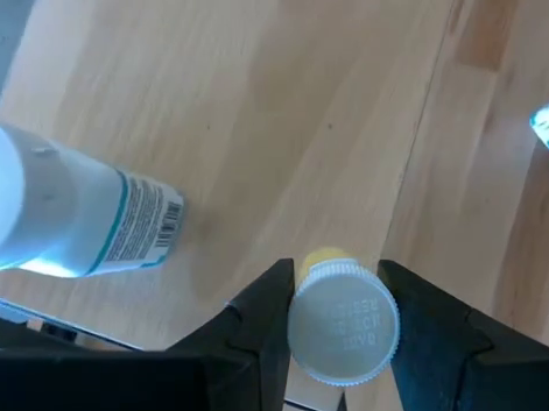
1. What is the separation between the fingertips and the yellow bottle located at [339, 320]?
3.0 centimeters
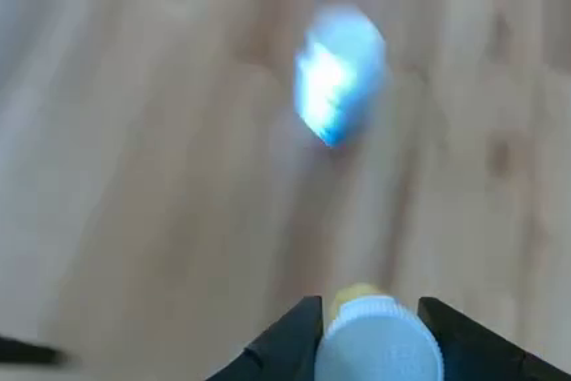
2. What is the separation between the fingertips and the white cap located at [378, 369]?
3.0 centimeters
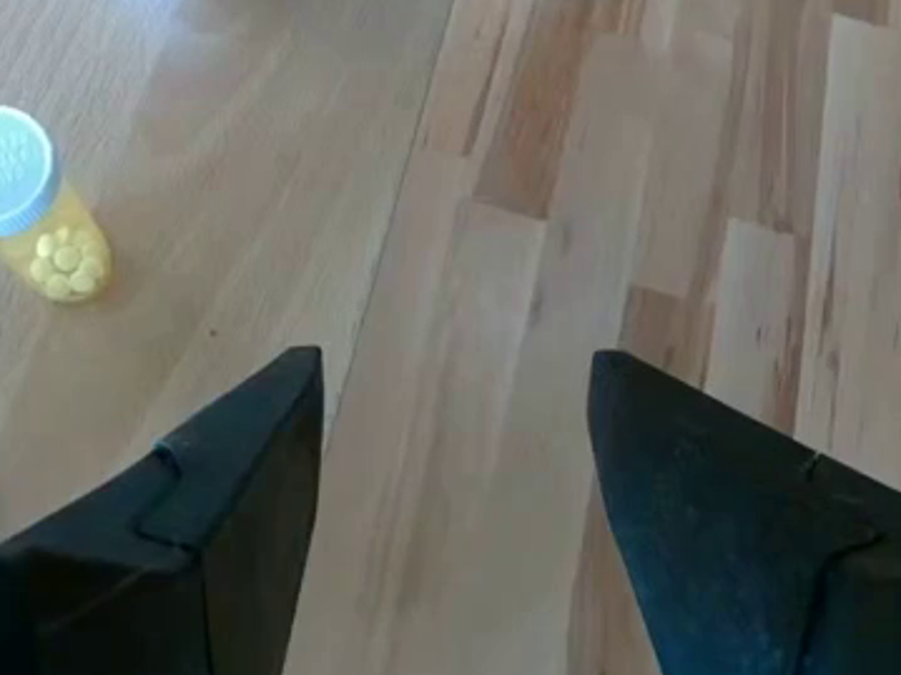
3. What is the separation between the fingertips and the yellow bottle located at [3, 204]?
10.6 centimeters
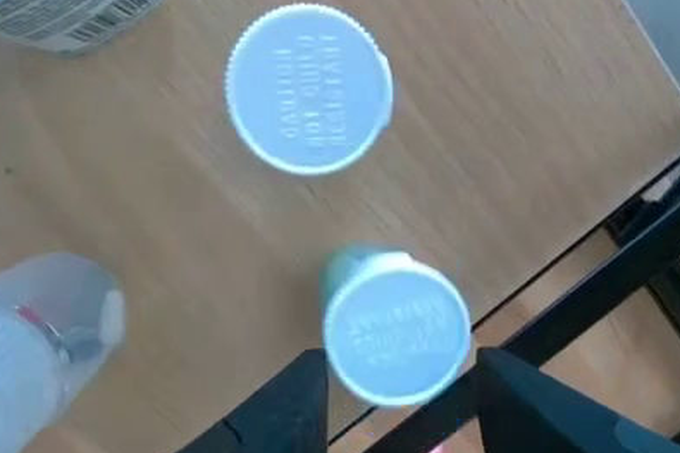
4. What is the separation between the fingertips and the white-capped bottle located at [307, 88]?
5.6 centimeters
